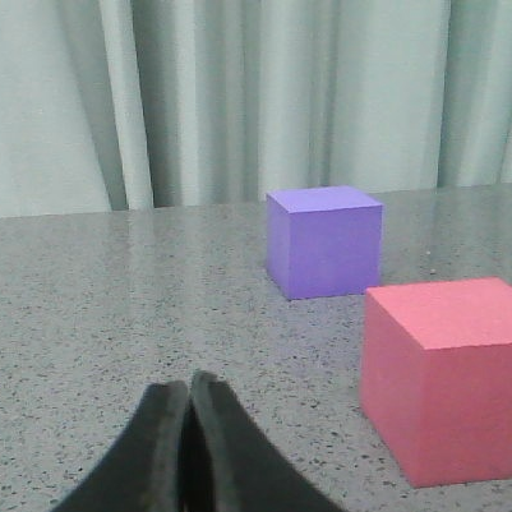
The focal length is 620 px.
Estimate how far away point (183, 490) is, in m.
0.098
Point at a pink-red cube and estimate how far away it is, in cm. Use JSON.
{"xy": [473, 369], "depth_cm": 22.2}
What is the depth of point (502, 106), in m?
0.657
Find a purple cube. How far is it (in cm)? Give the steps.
Position in the image: (322, 229)
Edge pixels: (267, 242), (379, 242)
Size in pixels = 379 - 267 = 112 px
Actual size ≈ 7.8 cm
Depth = focal length × actual size / size in pixels = 620 × 7.8 / 112 = 43.2 cm
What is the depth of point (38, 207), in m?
0.650
